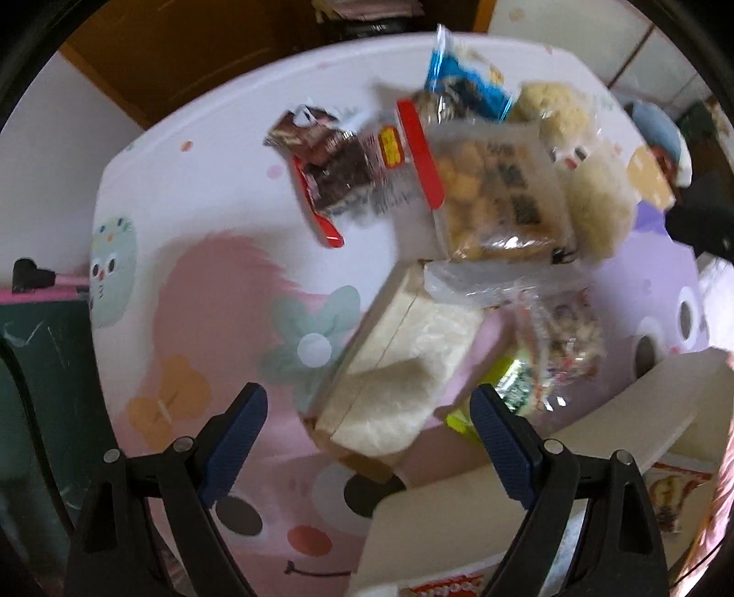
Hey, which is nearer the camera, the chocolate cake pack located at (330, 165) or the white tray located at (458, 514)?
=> the white tray
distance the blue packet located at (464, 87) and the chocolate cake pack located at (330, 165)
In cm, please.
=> 10.0 cm
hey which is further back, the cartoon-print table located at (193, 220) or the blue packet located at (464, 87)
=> the cartoon-print table
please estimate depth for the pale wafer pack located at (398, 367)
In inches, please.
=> 6.0 in
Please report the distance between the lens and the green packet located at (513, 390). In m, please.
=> 0.142 m
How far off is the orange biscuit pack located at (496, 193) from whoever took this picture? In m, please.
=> 0.125 m
